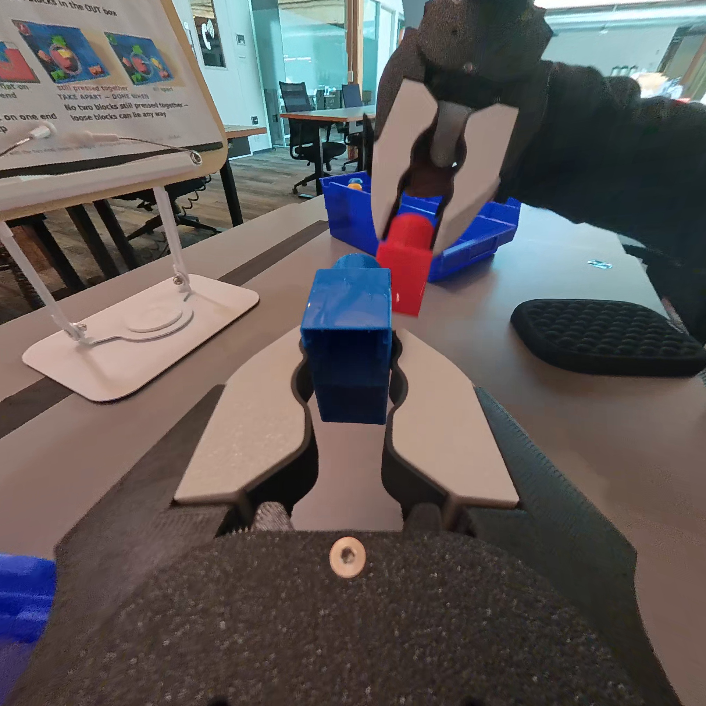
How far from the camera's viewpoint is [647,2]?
4286 mm

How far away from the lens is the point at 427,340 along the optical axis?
354 mm

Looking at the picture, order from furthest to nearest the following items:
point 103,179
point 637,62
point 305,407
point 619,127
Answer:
point 637,62, point 103,179, point 619,127, point 305,407

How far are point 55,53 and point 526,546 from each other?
0.423 meters

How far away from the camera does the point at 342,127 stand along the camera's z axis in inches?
118.69

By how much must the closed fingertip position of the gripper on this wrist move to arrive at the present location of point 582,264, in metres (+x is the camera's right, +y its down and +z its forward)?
(0.401, -0.145, 0.372)

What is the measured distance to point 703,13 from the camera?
13.752 feet

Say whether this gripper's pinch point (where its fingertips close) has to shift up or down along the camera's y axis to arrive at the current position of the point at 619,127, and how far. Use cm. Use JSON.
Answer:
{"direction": "up", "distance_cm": 16.8}

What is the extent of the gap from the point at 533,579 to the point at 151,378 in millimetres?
342

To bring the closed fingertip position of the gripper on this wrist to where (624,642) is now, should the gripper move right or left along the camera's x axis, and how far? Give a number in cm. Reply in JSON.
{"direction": "right", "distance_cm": 4.1}

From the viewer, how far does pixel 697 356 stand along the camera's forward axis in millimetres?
304

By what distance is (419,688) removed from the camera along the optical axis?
0.121ft

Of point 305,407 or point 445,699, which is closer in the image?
point 445,699

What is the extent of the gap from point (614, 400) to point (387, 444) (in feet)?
1.057

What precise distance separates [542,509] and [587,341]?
13.41 inches

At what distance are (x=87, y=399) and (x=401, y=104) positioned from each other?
0.357 metres

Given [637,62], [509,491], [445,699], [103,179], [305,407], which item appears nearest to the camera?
[445,699]

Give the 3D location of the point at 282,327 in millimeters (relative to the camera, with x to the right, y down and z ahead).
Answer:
(-88, -33, 372)

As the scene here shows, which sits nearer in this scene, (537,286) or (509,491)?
(509,491)

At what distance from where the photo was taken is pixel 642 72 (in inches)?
180.62

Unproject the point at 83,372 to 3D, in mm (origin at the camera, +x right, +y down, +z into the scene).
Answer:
(-276, 20, 303)

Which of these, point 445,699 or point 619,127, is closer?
point 445,699

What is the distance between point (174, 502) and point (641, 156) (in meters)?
0.374

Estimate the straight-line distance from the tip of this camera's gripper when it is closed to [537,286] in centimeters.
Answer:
43.1

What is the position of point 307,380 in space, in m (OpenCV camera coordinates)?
(-0.016, 0.010, 0.103)

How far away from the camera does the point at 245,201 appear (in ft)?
10.924

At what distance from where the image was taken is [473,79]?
171 millimetres
